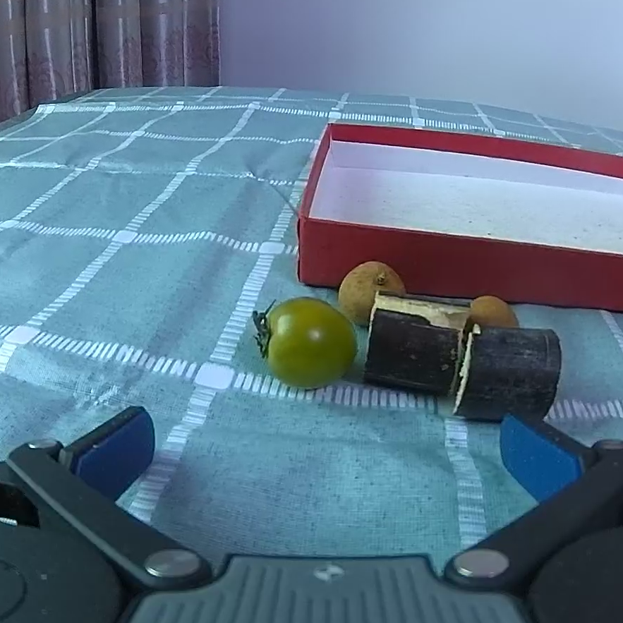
1. What's the 3D distance the red box located at <470, 215> to the green tomato located at <305, 339>?
192 mm
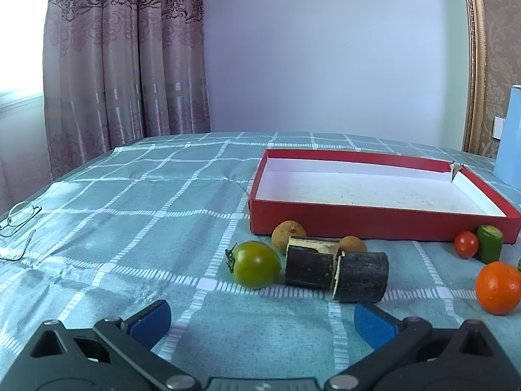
2. What's the 3D distance the red box located at <367, 196> to the orange located at <499, 284>?
200 mm
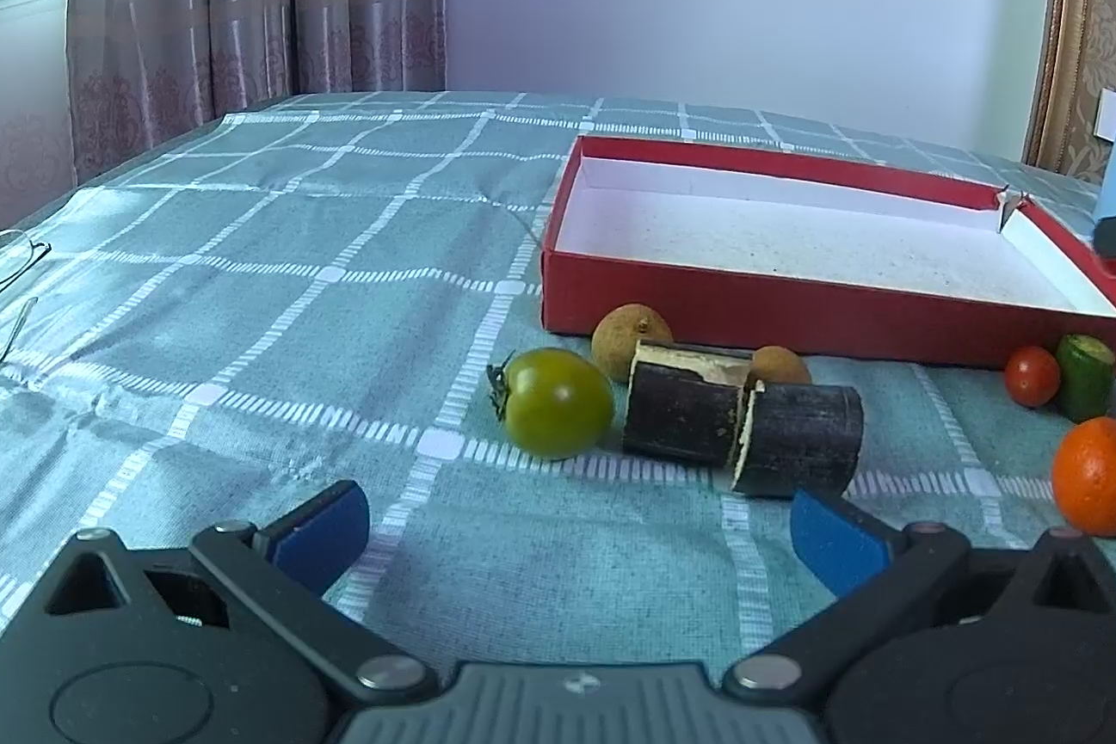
3. What's the 3D distance the green tomato located at <553, 403> to the brownish fruit located at <639, 318>?
56 mm
